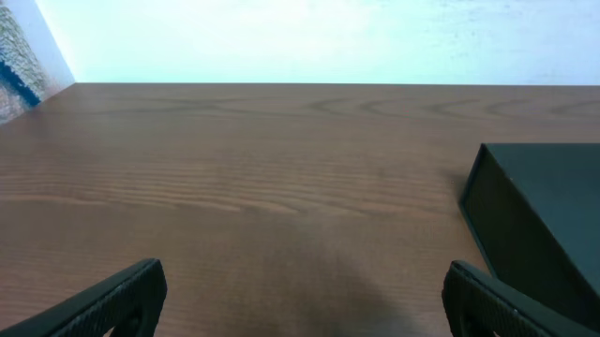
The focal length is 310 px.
1. What's the distance to the spot at (239, 293) from the camera position? A rough figure will do. Say it as you would aloud.
Two hundred fifty-eight millimetres
2. Estimate depth: the spot at (265, 36). A rough figure will do. Say it as you would aloud.
Five hundred seventy-four millimetres
3. What's the range from the camera to the spot at (125, 137)? A rough figure will do. Say it as you would aloud.
Four hundred sixty-four millimetres
4. Which is the more faraway one, the spot at (108, 109) or the spot at (269, 183)?
The spot at (108, 109)
5. How far away does the spot at (47, 253) sit from the point where this was shot? A rough figure will do. Say it as you would aloud.
Two hundred ninety-five millimetres
